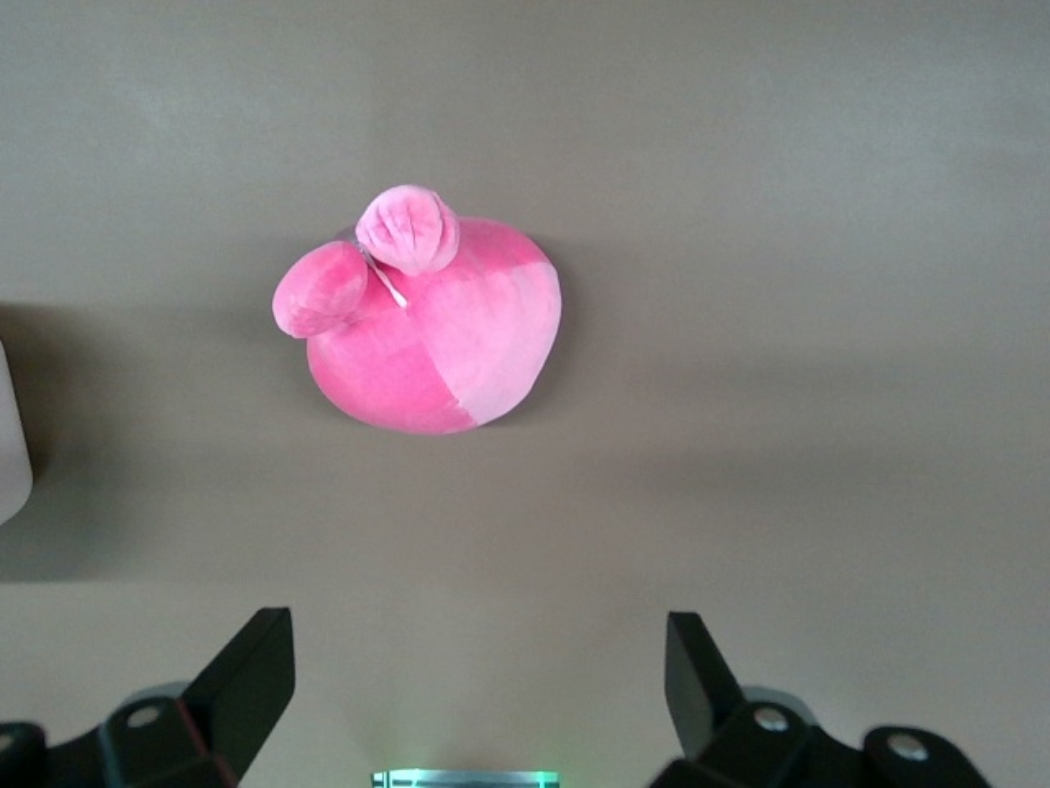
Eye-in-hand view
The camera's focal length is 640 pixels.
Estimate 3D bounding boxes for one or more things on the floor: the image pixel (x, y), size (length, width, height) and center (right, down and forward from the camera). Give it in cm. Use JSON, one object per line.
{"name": "pink plush toy", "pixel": [432, 319], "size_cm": [15.5, 15.3, 19.2], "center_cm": [-6.1, -4.8, 43.5]}

